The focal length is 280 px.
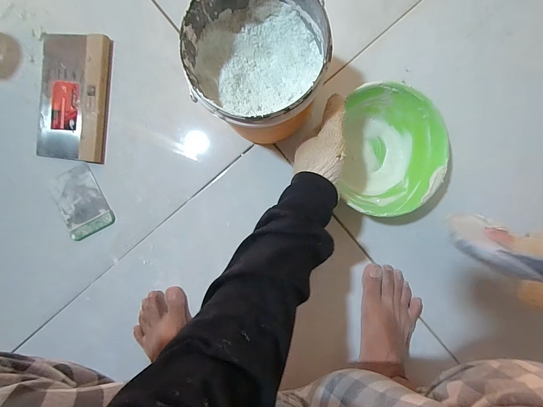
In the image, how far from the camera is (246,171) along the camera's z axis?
451 mm

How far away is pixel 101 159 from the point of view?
0.462 meters

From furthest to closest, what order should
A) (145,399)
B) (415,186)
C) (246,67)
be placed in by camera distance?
(415,186), (246,67), (145,399)

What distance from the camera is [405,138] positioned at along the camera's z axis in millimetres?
406

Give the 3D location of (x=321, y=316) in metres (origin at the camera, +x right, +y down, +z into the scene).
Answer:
(0.087, 0.198, 0.490)

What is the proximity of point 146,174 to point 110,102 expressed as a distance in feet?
0.417

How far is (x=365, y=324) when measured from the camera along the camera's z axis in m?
0.409

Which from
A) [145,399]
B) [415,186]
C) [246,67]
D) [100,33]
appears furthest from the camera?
[100,33]

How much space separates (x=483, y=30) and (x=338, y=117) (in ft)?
0.981

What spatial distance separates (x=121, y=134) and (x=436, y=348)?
23.50 inches

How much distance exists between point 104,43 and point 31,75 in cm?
13.6

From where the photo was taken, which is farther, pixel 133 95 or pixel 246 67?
pixel 133 95

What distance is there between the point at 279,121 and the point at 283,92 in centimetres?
7.6

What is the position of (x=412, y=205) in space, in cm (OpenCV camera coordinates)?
(18.5, 0.2, 36.9)

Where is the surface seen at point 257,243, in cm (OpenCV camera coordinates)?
(-1.5, 4.2, 29.9)

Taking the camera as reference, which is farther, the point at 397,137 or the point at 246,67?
the point at 397,137

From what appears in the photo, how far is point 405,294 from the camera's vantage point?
1.394 feet

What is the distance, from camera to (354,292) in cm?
43.7

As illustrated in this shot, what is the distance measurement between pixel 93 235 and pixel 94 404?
322mm

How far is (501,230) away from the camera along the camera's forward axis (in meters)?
0.344

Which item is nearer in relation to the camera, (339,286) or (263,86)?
(263,86)

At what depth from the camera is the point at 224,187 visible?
0.451 m

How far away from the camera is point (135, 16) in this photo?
0.440 meters
